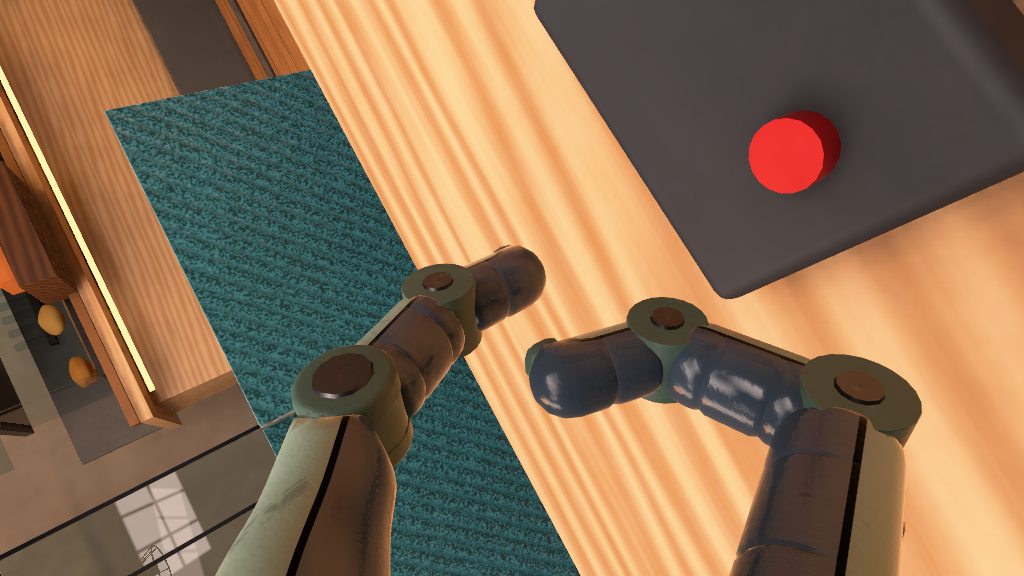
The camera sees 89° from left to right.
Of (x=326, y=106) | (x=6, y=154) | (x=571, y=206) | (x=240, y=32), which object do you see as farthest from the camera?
(x=240, y=32)

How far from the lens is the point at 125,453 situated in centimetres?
490.3

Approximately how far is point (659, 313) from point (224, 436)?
6.135m

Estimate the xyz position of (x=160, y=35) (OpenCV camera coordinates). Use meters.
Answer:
(-2.682, -1.927, 3.955)

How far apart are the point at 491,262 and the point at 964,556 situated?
0.947 ft

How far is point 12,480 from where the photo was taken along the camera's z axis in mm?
4548

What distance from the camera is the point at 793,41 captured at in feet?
0.563

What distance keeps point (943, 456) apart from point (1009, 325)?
0.071 m

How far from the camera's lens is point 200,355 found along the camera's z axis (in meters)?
3.537

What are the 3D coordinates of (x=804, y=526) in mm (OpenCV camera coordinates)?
(25, 20, 44)

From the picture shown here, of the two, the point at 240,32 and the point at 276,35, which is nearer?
the point at 276,35

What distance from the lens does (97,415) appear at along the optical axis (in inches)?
151.65

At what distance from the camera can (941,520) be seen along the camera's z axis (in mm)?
239

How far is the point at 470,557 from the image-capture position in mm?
825

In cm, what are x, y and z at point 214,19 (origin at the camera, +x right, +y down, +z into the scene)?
(-238.6, -215.3, 415.7)

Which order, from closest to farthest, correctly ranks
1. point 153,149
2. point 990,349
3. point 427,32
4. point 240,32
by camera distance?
point 990,349 → point 427,32 → point 153,149 → point 240,32

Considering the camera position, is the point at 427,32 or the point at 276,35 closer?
the point at 427,32

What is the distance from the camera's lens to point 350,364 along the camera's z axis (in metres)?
0.064

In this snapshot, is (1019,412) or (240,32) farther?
(240,32)

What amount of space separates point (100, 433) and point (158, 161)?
4.188 m

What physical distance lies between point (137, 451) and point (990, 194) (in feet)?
20.536

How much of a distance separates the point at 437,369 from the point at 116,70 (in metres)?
5.056

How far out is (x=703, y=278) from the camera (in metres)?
0.294
